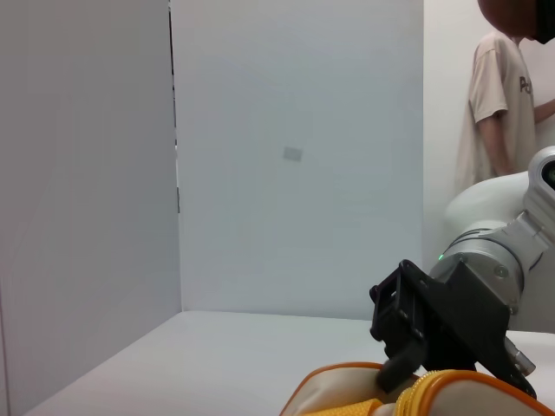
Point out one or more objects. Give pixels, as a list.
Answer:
- person (505, 113)

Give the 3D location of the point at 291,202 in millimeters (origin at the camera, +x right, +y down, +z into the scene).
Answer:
(33, -13, 860)

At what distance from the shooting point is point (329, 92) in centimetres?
83.0

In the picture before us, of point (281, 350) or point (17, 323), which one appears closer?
point (17, 323)

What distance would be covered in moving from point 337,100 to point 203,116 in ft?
0.74

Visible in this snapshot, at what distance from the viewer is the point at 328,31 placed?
0.82 metres

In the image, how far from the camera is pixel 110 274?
70.8 centimetres

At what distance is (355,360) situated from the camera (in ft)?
2.21

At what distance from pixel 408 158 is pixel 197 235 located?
370mm

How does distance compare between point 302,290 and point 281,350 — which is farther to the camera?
point 302,290

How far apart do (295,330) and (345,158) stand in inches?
10.97

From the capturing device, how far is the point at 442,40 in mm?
1952

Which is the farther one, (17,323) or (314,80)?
(314,80)

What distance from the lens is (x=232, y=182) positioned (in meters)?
0.88

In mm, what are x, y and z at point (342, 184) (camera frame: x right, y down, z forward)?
(112, -42, 838)

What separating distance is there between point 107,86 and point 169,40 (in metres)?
0.21

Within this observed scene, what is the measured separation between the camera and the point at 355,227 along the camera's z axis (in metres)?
0.84

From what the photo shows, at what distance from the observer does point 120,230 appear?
2.400ft
